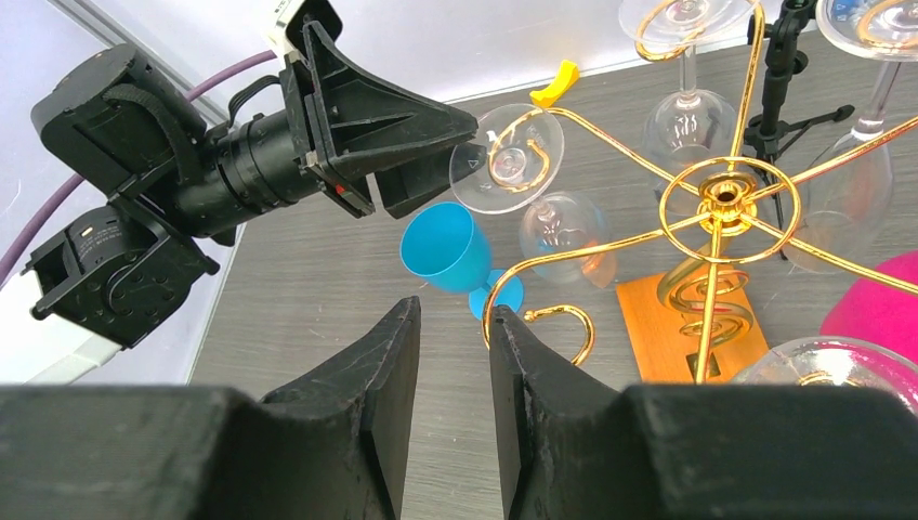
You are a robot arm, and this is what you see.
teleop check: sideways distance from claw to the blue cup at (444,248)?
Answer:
Roughly 1.7 cm to the left for the blue cup at (444,248).
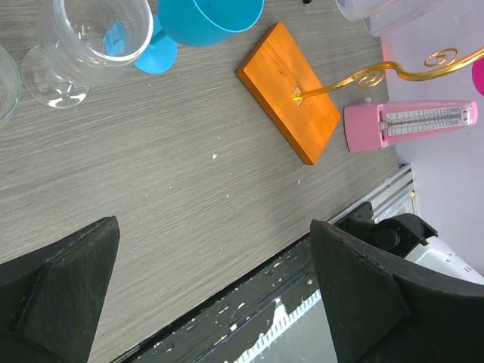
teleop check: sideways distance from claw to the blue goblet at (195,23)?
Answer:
Roughly 1.6 cm to the left for the blue goblet at (195,23).
